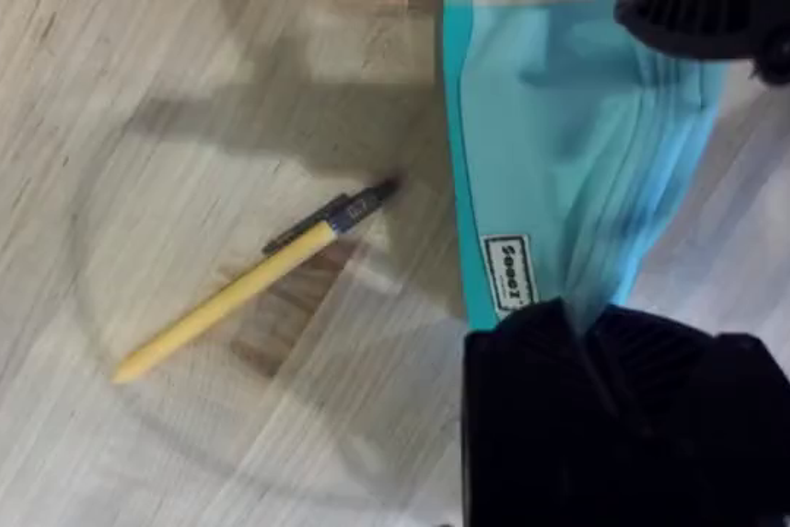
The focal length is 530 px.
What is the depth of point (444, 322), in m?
0.257
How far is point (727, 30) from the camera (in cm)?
10.7
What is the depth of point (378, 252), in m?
0.246
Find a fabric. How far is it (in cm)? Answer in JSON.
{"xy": [582, 111], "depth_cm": 16.7}
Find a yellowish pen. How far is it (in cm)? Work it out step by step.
Location: (306, 239)
Endpoints: (114, 373), (390, 180)
Span in the image = sqrt((390 - 114)^2 + (373 - 180)^2) = 337 px
Physical span: about 14.5 cm
Distance = focal length * physical span / span in the image = 530 * 14.5 / 337 = 22.8 cm
